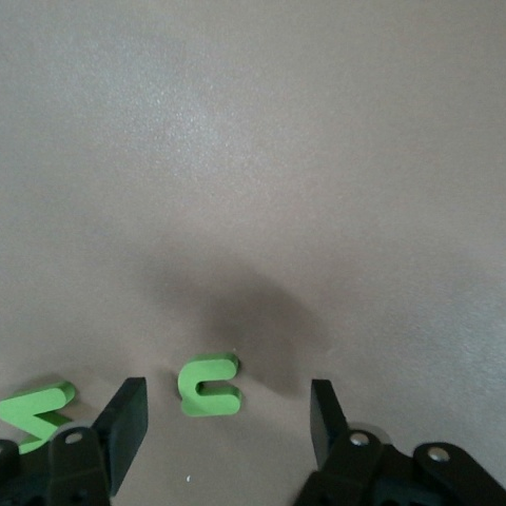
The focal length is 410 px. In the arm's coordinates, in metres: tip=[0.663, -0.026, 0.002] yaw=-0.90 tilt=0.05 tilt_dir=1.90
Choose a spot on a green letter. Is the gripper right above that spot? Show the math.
Green letter: at (190, 386)
Going straight down, the gripper lands at: (227, 411)
Error right in the image ≈ -0.016 m
Error up in the image ≈ 0.011 m
Image right, in the arm's axes = (cos(yaw), sin(yaw)) = (cos(-0.90), sin(-0.90)) = (0.622, -0.783)
Image up, in the arm's axes = (-sin(yaw), cos(yaw)) = (0.783, 0.622)
Move = error right · image right + error up · image up = -0.016 · (0.622, -0.783) + 0.011 · (0.783, 0.622) = (-0.001, 0.019) m
New position = tip + move = (0.663, -0.026) + (-0.001, 0.019) = (0.662, -0.007) m
Distance to move = √((-0.001)² + 0.019²) = 0.019 m
Lined up (within 0.02 m)? 0.019 < 0.02, so yes
